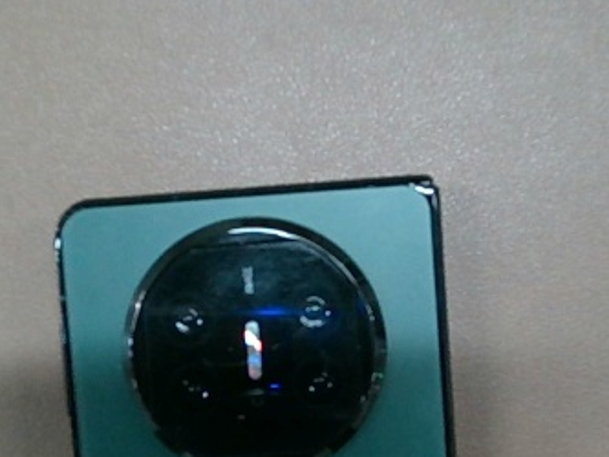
Estimate the distance from the camera to the spot at <256, 366>.
A: 5.8 centimetres
B: 12.4 centimetres
C: 4.0 centimetres
D: 8.5 centimetres

B

Guess how far the spot at <595, 255> is from the lens.
A: 8.4 centimetres
B: 14.1 centimetres

B

Depth of the spot at <425, 31> from the viewer?
A: 9.0 centimetres
B: 14.3 centimetres

B

Looking at this photo, what's the depth of the spot at <170, 114>?
A: 14.1 centimetres
B: 125.7 centimetres
C: 60.6 centimetres
D: 29.2 centimetres

A

Depth reading at the spot at <489, 295>?
A: 14.1 centimetres
B: 2.5 centimetres
C: 7.9 centimetres
D: 4.4 centimetres

A

What is the distance between the spot at <256, 366> and the spot at <595, 255>, measured point to point?
A: 14.9 centimetres
B: 7.1 centimetres
C: 31.2 centimetres
D: 3.4 centimetres

B

